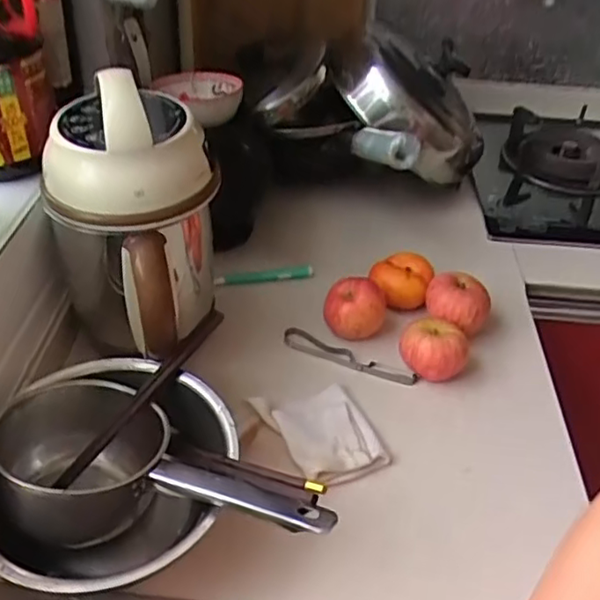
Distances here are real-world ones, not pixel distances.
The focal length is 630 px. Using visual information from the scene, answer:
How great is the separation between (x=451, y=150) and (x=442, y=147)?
0.015 metres

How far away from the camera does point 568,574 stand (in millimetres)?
351

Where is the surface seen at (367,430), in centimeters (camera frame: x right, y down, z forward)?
(6.8, 13.3, 63.8)

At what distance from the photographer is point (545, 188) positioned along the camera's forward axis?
1.093m

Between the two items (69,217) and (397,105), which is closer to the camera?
(69,217)

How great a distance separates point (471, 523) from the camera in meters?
0.580

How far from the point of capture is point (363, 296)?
0.712 metres

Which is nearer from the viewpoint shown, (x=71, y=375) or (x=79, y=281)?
(x=71, y=375)

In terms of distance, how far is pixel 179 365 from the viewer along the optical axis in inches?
23.01

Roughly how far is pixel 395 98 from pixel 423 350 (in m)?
0.482

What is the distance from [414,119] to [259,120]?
0.801ft

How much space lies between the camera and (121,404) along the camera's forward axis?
58.4 centimetres

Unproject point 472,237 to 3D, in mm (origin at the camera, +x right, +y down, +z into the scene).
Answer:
(262, -95, 953)

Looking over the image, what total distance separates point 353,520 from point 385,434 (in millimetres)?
102

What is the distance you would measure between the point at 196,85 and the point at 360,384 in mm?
482

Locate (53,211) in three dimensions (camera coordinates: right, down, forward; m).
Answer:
(-0.226, -0.081, 0.575)

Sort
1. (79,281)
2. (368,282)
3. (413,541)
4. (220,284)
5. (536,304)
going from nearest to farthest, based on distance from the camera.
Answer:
(413,541) → (79,281) → (368,282) → (220,284) → (536,304)

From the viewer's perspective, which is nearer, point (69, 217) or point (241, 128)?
point (69, 217)

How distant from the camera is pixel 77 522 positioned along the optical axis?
1.595 feet

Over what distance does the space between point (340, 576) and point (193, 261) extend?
1.232ft

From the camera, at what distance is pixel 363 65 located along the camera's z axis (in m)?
0.998

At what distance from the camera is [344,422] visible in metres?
0.640

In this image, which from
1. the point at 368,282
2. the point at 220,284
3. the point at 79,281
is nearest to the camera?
the point at 79,281
